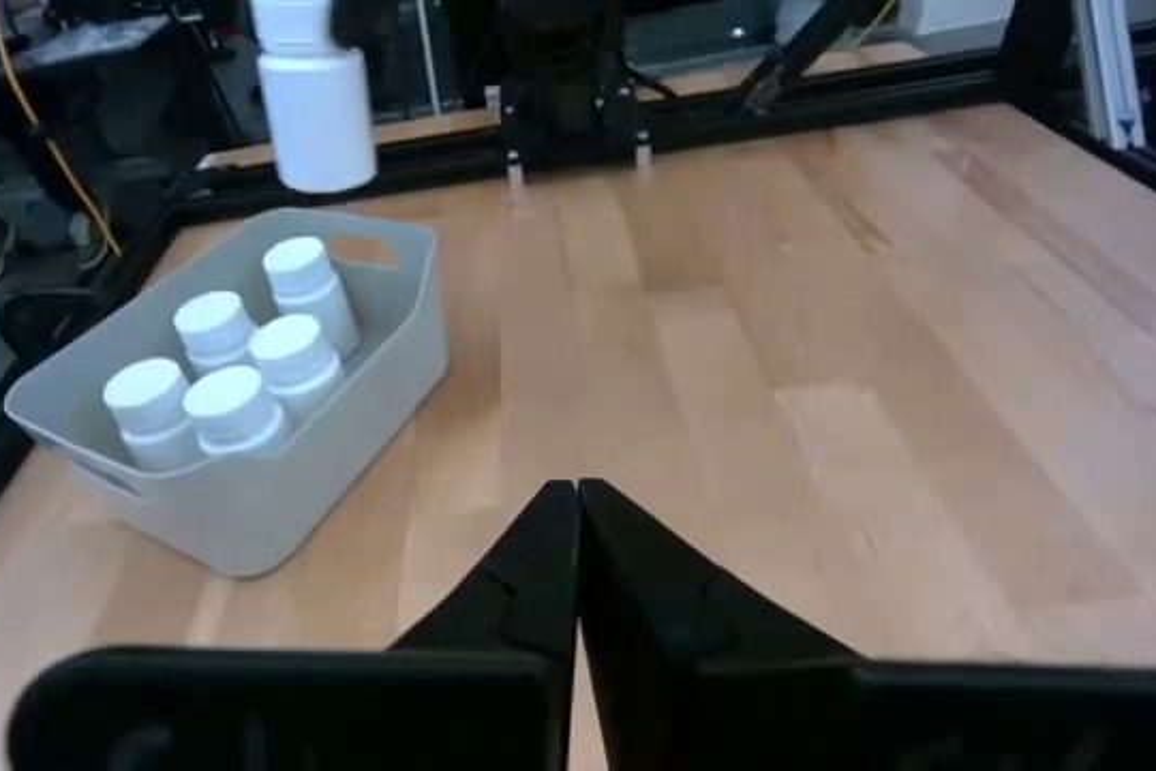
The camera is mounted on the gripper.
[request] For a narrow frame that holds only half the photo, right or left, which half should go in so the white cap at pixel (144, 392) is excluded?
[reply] right
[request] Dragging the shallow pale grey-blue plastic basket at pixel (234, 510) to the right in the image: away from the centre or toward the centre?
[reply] toward the centre
